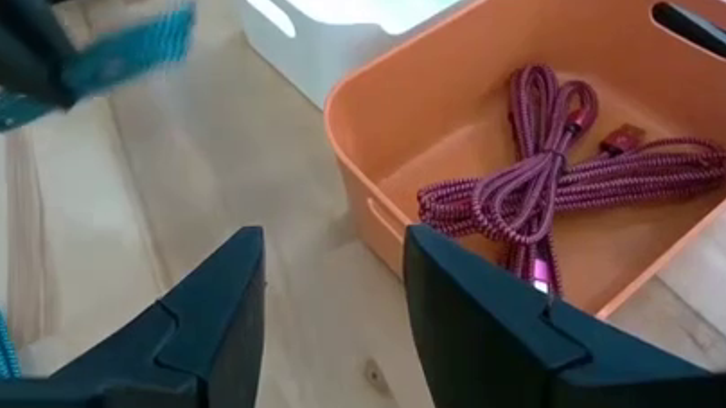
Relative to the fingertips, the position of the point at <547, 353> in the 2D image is lower.
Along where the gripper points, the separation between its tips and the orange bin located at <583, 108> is 8.7 inches.
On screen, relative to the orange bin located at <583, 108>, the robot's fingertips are lower.
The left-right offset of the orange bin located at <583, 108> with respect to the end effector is 6.0 inches to the right.
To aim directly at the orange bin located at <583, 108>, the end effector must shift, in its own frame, down.
